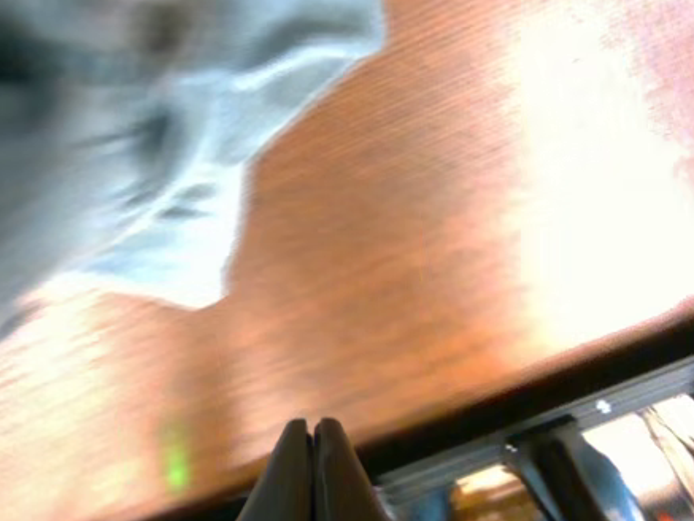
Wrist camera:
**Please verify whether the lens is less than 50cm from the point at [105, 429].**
Yes

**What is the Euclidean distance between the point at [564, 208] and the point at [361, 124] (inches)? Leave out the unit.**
3.9

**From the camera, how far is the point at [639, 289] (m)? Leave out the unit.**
0.265

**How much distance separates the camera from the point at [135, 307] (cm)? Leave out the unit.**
19.0

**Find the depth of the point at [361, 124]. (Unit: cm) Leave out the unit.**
15.7

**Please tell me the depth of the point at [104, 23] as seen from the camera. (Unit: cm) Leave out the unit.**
11.8

